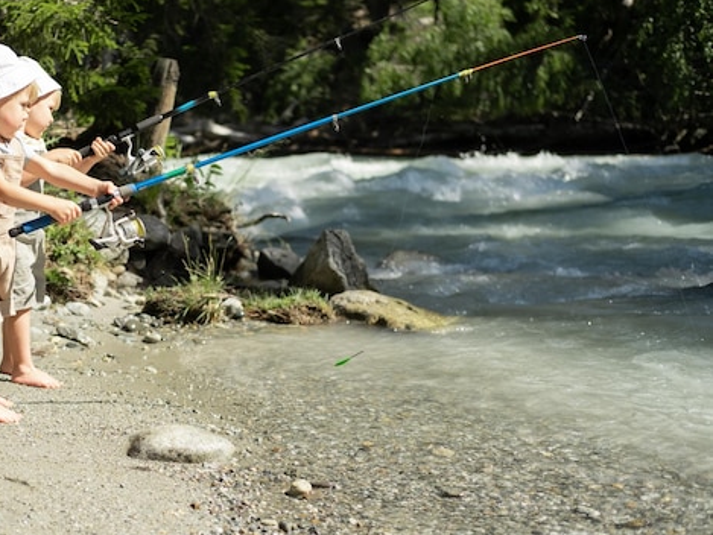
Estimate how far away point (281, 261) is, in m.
10.281
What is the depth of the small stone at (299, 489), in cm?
518.4
